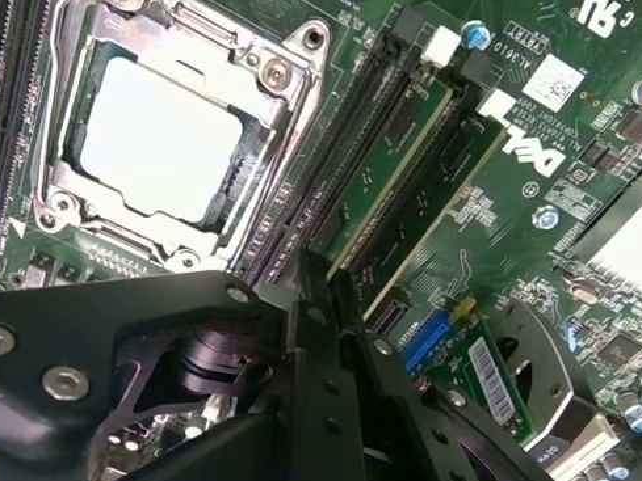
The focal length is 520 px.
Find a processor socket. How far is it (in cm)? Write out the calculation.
Pixel: (188, 109)
Edge pixels: (60, 114), (291, 153)
Span in the image = √((291 − 60)² + (153 − 114)²) = 234 px
True span ≈ 7.2 cm
Distance from the camera = focal length × true span / span in the image = 520 × 7.2 / 234 = 16.0 cm
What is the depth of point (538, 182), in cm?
16.4
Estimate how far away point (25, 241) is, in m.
0.191
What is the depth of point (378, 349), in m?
0.127
